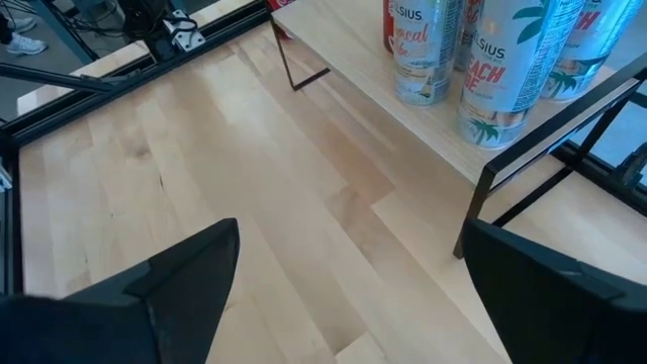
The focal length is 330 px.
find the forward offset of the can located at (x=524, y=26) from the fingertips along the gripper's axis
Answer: around 0.121 metres
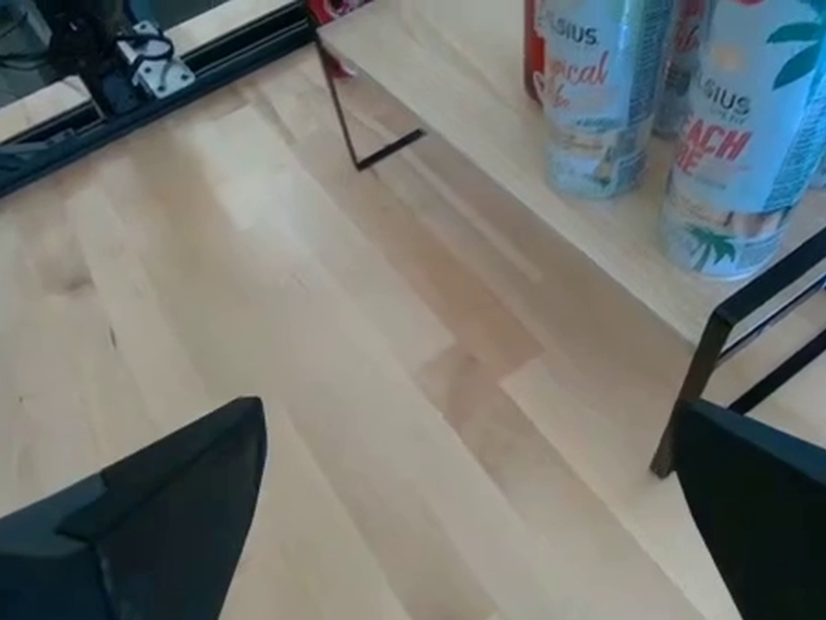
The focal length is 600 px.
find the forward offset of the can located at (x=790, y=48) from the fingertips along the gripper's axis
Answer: around 0.118 metres
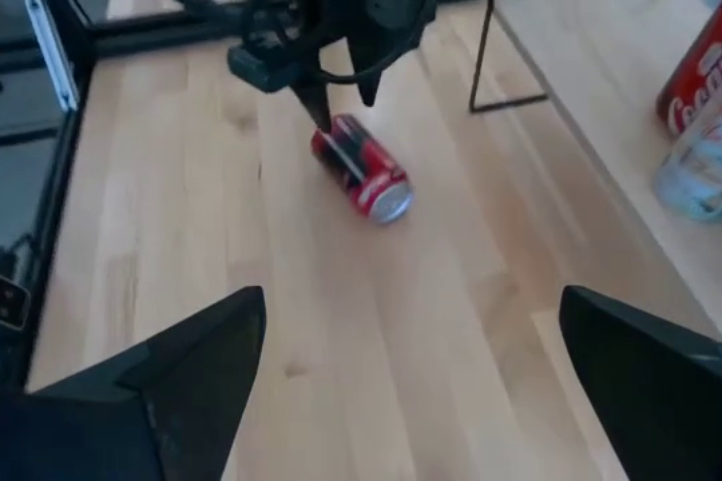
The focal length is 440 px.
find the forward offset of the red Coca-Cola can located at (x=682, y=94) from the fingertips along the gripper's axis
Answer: around 0.229 metres
